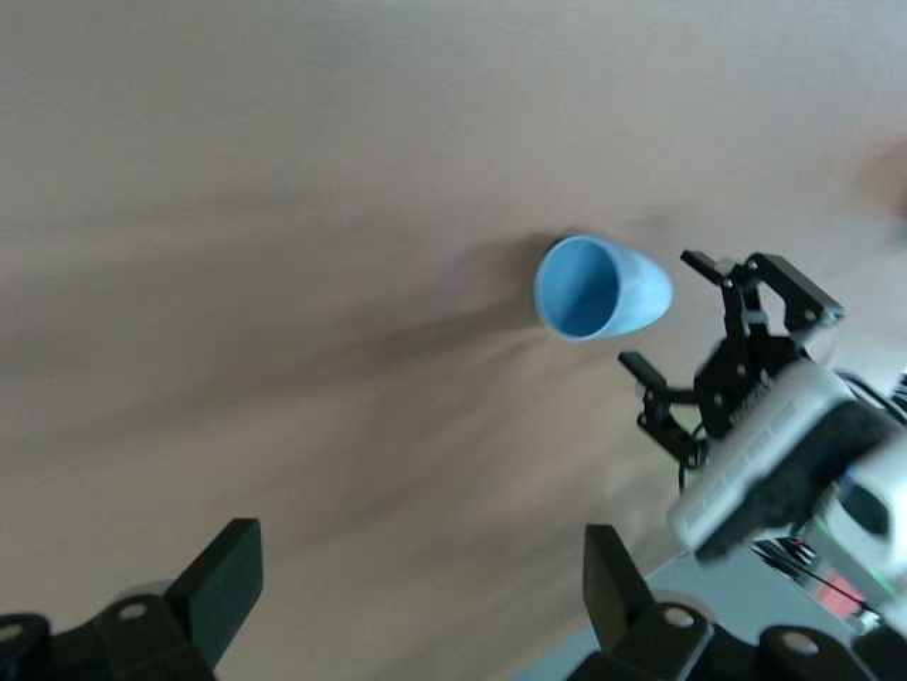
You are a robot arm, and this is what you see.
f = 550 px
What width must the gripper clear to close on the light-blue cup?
0.073 m
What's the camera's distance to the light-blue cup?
0.440 m
